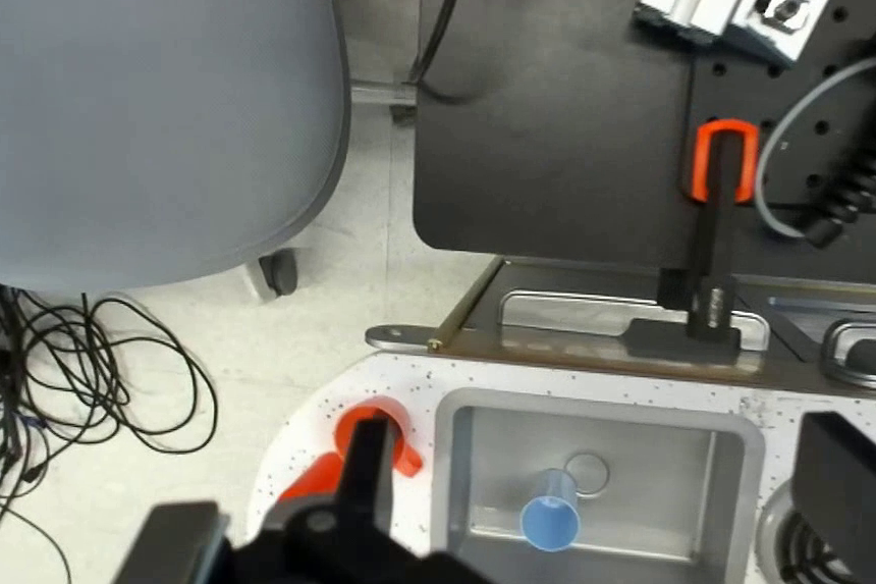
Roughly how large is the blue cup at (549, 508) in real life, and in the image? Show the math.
Physical size: about 7.4 cm
Opposite edges: (549, 470), (549, 551)
Apparent size = 551 - 470 = 81 px
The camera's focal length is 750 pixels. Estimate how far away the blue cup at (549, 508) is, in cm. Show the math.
Depth = focal length * physical size / apparent size = 750 * 7.4 / 81 = 68.5 cm
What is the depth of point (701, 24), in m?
0.319
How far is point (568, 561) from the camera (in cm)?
66.8
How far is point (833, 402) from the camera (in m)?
0.548
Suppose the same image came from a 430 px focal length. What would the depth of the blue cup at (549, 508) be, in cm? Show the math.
Depth = focal length * physical size / apparent size = 430 * 7.4 / 81 = 39.3 cm
